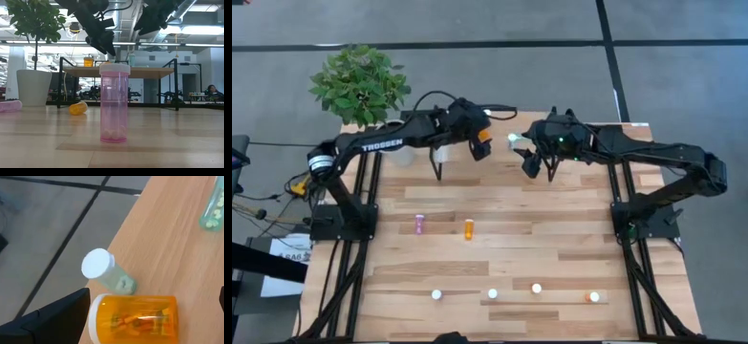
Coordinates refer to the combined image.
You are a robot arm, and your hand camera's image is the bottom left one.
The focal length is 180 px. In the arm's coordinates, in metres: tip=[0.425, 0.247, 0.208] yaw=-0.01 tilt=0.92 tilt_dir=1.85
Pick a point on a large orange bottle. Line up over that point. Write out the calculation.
Large orange bottle: pixel (132, 320)
Spot straight below the gripper: (168, 310)
Offset right in the image ≈ -0.027 m
Offset up in the image ≈ -0.007 m
Image right, in the arm's axes = (cos(yaw), sin(yaw)) = (cos(-0.01), sin(-0.01)) = (1.000, -0.010)
Image up, in the arm's axes = (-sin(yaw), cos(yaw)) = (0.010, 1.000)
Move = offset right × image right + offset up × image up = -0.027 × (1.000, -0.010) + (-0.007) × (0.010, 1.000) = (-0.027, -0.007) m
Goal = tip + move = (0.425, 0.247) + (-0.027, -0.007) = (0.398, 0.240) m
Length of the move = √((-0.027)² + (-0.007)²) = 0.028 m
Lined up already (within 0.02 m)? 0.028 ≥ 0.02, so no
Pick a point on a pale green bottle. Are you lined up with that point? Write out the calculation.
Pale green bottle: pixel (105, 271)
Spot straight below the gripper: (168, 310)
Offset right in the image ≈ -0.038 m
Offset up in the image ≈ 0.025 m
Image right, in the arm's axes = (cos(yaw), sin(yaw)) = (cos(-0.01), sin(-0.01)) = (1.000, -0.010)
Image up, in the arm's axes = (-sin(yaw), cos(yaw)) = (0.010, 1.000)
Move = offset right × image right + offset up × image up = -0.038 × (1.000, -0.010) + 0.025 × (0.010, 1.000) = (-0.038, 0.025) m
Goal = tip + move = (0.425, 0.247) + (-0.038, 0.025) = (0.387, 0.272) m
Length of the move = √((-0.038)² + 0.025²) = 0.045 m
Lined up (within 0.02 m)? 0.045 ≥ 0.02, so no
